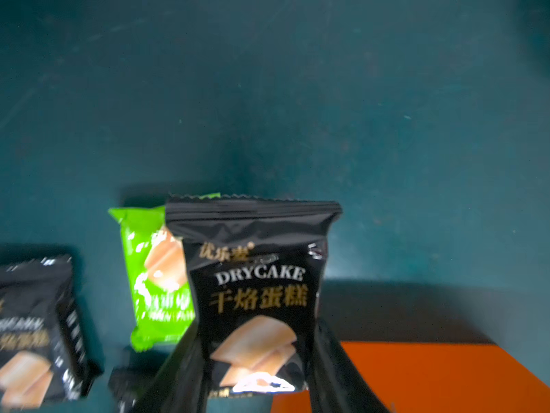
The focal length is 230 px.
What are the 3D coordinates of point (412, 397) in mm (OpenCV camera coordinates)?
(76, 99, 135)

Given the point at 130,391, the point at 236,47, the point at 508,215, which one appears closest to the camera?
the point at 236,47

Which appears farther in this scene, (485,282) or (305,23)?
(485,282)

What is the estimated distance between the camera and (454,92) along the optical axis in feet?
0.415

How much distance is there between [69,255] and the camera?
0.375 feet

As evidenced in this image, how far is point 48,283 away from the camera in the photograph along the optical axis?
4.36 inches

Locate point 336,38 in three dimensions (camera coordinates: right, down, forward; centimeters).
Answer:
(2.8, -7.4, 11.0)

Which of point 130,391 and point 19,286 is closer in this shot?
point 19,286

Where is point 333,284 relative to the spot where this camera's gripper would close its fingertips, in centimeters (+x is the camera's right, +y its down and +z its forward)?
(4.2, -0.3, 5.3)

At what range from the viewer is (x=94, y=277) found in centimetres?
12.3

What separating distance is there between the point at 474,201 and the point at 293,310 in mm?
141

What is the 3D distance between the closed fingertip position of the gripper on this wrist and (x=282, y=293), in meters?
0.036

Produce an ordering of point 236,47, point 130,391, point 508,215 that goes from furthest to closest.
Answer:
point 508,215
point 130,391
point 236,47

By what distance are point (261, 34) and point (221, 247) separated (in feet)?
0.306

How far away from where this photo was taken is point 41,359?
11.6 centimetres

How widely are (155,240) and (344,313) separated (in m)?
0.124

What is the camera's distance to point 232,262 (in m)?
0.066

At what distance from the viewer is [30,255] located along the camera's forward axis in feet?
0.376

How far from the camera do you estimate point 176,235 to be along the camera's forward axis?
0.207 feet

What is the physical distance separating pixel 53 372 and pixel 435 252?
0.231m

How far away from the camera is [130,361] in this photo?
142 millimetres

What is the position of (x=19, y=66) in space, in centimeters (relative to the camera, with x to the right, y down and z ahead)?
(-11.1, -5.7, 9.2)

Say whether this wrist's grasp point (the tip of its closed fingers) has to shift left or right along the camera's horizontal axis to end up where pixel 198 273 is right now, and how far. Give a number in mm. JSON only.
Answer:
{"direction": "left", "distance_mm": 16}

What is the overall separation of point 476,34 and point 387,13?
0.160ft

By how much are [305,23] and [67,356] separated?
7.89 inches

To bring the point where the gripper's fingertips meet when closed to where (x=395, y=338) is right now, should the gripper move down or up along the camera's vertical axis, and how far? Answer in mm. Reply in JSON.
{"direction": "down", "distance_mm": 37}

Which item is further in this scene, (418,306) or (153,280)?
(418,306)
